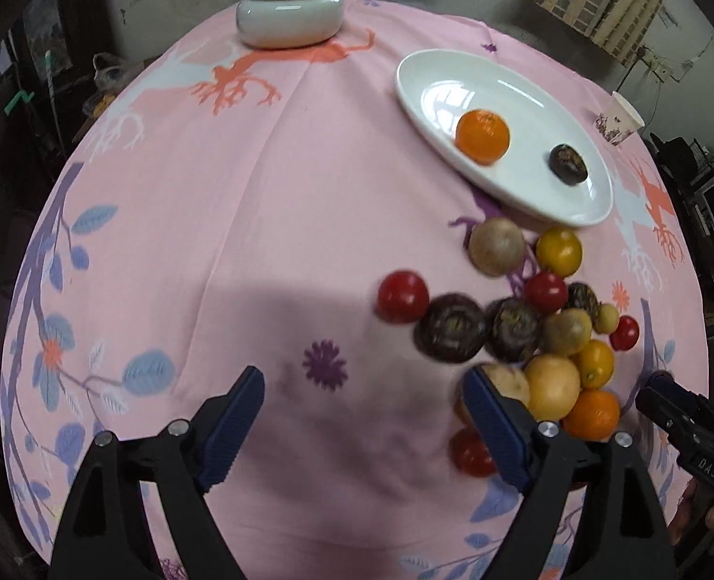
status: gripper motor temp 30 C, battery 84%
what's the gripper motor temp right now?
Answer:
30 C
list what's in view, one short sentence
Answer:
Gripper fingers, a patterned tablecloth, a white plate, a paper cup, and assorted round fruits in red, orange, yellow, tan and dark purple.
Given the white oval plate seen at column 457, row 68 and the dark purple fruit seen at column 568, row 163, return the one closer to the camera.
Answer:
the dark purple fruit
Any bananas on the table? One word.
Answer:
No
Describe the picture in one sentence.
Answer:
A two-fingered gripper is over a table with a pink patterned cloth, with a group of round fruits on the right and two more on a white plate.
